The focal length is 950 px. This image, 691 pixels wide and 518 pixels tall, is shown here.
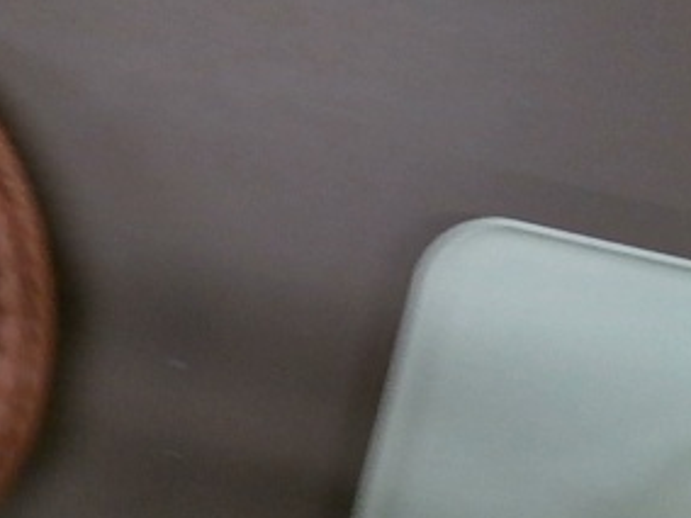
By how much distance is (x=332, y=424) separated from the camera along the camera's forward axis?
43.8cm

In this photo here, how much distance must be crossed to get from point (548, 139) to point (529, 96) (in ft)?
0.07

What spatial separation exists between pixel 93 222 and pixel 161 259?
3.6 cm

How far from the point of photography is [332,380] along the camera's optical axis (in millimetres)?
436

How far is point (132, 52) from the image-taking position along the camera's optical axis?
41.8cm

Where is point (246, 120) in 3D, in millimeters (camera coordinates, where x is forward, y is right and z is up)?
(423, -45, 62)

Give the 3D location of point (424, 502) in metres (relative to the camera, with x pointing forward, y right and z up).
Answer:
(0.439, 0.035, -0.111)

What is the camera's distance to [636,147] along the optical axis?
1.408 ft

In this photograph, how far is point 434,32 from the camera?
0.42m

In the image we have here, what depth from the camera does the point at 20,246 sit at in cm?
36.9

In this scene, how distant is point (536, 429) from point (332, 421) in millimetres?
91

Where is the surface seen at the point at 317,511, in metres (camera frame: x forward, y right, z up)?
(0.442, -0.014, -0.118)

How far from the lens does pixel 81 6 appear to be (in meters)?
0.41

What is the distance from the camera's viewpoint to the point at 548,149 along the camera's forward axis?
0.43m

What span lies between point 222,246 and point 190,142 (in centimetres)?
5.0

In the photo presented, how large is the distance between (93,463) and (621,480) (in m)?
0.24

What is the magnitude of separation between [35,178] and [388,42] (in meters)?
0.17

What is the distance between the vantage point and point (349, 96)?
0.42m
